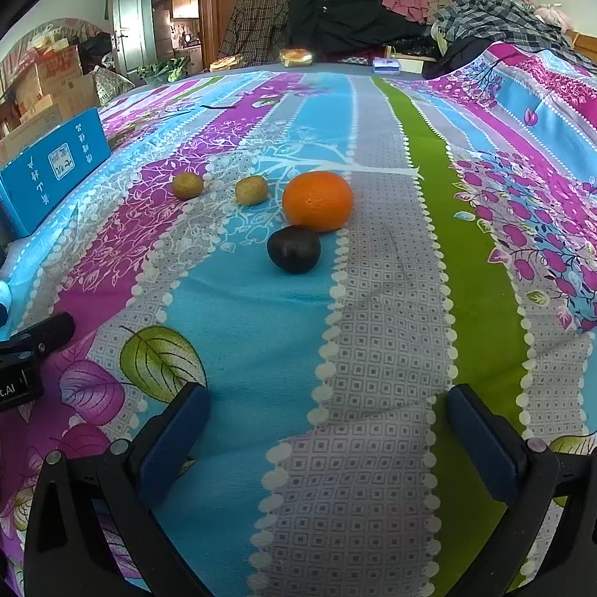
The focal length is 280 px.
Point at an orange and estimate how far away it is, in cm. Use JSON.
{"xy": [316, 199], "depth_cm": 14.8}
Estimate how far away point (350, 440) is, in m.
0.093
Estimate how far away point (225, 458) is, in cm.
8.7
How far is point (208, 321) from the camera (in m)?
0.121
